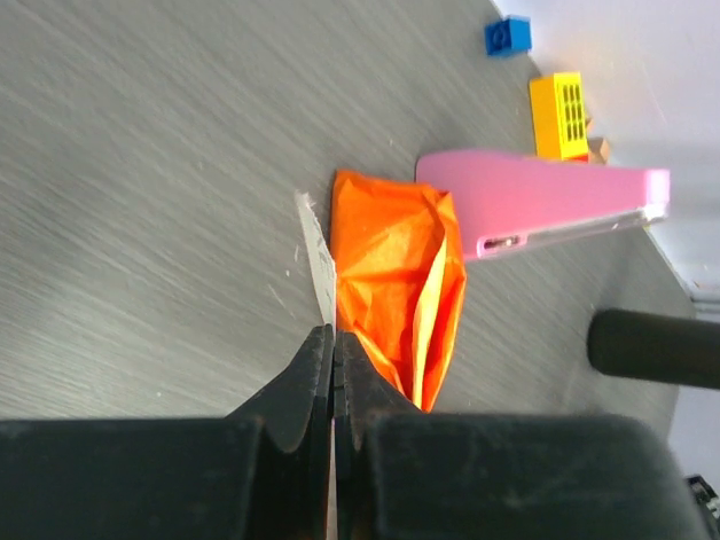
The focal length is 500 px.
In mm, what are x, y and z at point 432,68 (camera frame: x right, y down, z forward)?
(72, -201, 495)

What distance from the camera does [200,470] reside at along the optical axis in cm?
3.1

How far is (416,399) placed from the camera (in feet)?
1.286

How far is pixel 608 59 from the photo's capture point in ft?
1.931

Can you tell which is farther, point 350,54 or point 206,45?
point 350,54

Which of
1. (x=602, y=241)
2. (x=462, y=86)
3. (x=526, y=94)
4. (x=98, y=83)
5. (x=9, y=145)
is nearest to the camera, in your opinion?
(x=9, y=145)

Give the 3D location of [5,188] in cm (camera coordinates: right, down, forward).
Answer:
(-20.3, -4.6, 27.2)

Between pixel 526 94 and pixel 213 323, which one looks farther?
pixel 526 94

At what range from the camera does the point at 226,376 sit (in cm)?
36.3

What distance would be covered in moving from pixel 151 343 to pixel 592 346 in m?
0.603

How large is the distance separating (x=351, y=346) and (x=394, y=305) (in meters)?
0.283

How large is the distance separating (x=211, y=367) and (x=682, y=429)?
3.028ft

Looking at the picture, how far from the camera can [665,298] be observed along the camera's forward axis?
34.96 inches

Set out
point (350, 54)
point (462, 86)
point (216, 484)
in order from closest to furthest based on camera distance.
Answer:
point (216, 484)
point (350, 54)
point (462, 86)

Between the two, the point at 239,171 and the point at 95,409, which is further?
the point at 239,171

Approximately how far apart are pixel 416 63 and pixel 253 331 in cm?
30.1

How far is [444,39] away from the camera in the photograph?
506mm

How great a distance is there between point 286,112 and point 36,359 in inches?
9.65

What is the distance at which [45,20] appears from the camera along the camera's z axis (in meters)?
0.283

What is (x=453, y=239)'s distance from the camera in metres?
0.407

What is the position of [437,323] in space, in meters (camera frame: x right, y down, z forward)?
(0.061, 0.043, 0.396)

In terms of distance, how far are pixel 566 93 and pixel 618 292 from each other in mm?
338

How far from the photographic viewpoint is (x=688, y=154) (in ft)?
2.233
